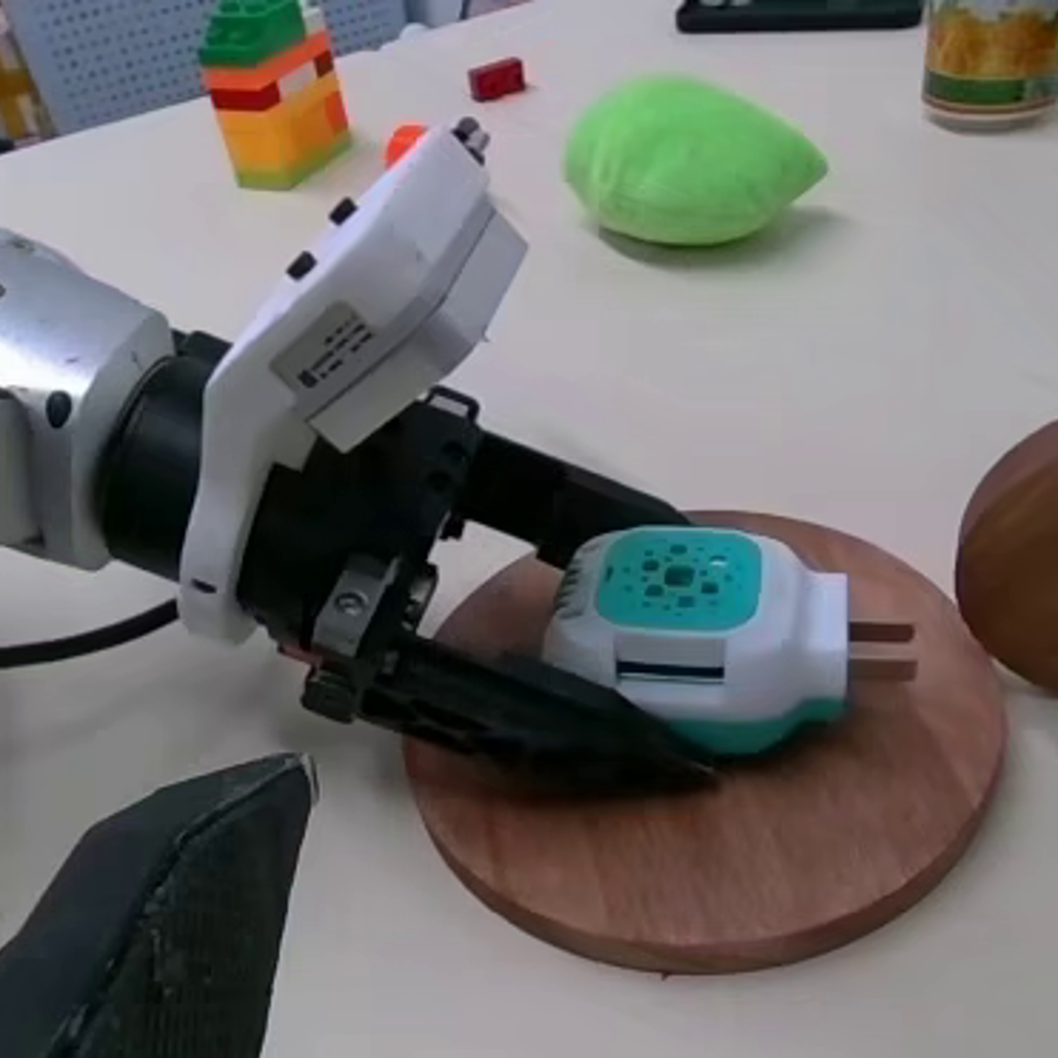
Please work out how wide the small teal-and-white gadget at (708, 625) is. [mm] About 45 mm across.
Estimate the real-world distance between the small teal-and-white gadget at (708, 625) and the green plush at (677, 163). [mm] Roughly 266 mm.
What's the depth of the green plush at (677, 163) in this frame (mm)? Close to 420 mm.
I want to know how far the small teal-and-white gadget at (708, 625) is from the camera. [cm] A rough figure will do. Maybe 23 cm.
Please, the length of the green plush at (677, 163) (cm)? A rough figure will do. It measures roughly 10 cm.
